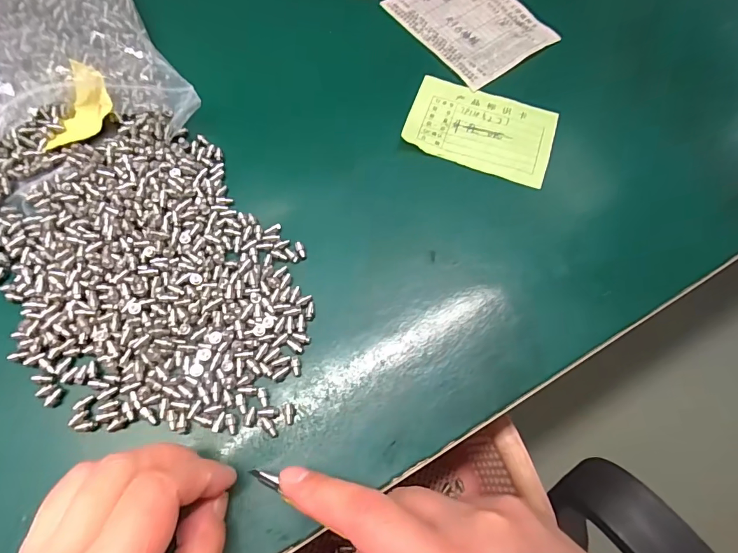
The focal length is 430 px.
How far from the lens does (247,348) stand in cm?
22.9

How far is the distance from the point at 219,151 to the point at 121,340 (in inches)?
5.11

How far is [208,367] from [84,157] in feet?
0.514

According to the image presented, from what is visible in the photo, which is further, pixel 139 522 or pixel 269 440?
pixel 269 440

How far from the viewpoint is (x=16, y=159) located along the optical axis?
10.49 inches

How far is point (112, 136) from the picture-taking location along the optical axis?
277mm

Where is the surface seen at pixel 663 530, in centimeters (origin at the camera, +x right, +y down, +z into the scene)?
(22.0, 18.9, 32.3)

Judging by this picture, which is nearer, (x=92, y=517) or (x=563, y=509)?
(x=92, y=517)

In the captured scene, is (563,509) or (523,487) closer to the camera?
(523,487)

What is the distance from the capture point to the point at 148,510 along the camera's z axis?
0.501ft

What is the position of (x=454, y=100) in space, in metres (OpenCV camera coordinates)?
(0.060, -0.123, 0.303)

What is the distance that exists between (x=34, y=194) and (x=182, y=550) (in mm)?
220

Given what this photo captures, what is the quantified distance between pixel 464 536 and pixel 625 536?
250mm

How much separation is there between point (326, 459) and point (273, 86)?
0.819 ft

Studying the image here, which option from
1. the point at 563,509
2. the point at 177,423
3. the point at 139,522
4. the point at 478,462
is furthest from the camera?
the point at 563,509

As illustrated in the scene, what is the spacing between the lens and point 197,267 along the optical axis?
0.801 ft

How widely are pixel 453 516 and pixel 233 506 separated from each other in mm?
104

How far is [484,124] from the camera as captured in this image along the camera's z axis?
29.6cm

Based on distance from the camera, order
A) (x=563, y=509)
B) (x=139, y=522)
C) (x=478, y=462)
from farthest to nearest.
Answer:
(x=563, y=509), (x=478, y=462), (x=139, y=522)

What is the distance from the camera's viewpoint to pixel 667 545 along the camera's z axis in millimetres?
318

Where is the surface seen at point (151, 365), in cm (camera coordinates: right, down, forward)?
(-11.2, 4.6, 22.3)

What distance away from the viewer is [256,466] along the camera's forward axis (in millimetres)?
210

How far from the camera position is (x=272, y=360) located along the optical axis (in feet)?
0.748
